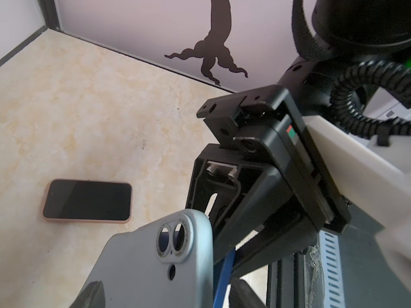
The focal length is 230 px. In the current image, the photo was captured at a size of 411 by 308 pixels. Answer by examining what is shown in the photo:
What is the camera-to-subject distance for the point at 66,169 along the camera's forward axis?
15.85 inches

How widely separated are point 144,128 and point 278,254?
17.12 inches

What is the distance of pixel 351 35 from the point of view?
141mm

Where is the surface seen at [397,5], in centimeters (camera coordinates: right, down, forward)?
(8.6, -6.3, 12.5)

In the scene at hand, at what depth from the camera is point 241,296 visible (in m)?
0.09

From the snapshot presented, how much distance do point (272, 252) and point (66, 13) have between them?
84.1 centimetres

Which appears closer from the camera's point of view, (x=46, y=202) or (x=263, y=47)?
(x=46, y=202)

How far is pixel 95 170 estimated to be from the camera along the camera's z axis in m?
0.42

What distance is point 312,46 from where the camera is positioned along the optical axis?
15.9 cm

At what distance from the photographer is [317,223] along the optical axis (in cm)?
13.7

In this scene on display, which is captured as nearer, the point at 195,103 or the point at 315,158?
the point at 315,158

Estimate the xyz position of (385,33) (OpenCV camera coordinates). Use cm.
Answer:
(8.9, -5.6, 13.7)

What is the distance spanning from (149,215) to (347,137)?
0.36 meters

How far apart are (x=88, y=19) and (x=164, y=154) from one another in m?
0.50

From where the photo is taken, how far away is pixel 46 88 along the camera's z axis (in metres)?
0.50

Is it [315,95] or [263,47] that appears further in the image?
[263,47]

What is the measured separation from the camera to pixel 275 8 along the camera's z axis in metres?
0.58
